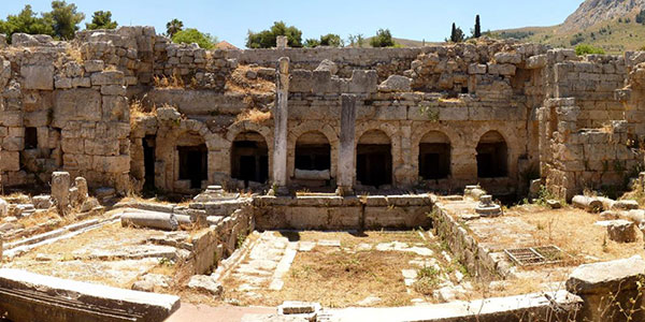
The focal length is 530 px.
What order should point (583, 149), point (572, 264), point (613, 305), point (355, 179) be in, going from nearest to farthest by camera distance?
point (613, 305), point (572, 264), point (583, 149), point (355, 179)

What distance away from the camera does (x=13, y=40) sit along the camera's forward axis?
56.2 feet

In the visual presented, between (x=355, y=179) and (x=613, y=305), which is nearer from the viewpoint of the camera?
(x=613, y=305)

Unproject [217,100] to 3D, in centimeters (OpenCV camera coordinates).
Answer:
(-349, -202, 1761)

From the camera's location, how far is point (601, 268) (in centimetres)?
571

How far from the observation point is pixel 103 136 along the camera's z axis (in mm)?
14031

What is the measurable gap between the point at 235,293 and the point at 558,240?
5794mm

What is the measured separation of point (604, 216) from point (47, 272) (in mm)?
10662

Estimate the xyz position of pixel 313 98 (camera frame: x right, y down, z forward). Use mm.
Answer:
(-301, -2068, 17375)

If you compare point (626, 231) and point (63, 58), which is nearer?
point (626, 231)

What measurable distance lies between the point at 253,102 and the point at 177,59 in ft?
10.7

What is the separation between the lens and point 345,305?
25.5 ft

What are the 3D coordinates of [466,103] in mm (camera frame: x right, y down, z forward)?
(4759, -1907, 17516)

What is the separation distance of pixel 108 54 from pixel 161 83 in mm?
2668

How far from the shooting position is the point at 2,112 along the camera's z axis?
542 inches

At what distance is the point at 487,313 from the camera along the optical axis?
5.12 meters

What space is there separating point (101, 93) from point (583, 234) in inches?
471

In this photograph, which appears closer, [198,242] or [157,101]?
[198,242]

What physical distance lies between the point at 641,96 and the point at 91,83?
14322mm

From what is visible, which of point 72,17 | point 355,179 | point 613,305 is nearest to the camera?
point 613,305

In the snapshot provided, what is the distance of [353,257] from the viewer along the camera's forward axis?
11.1 meters

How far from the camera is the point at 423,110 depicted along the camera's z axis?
17391 mm

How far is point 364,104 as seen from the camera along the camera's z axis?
17469 mm
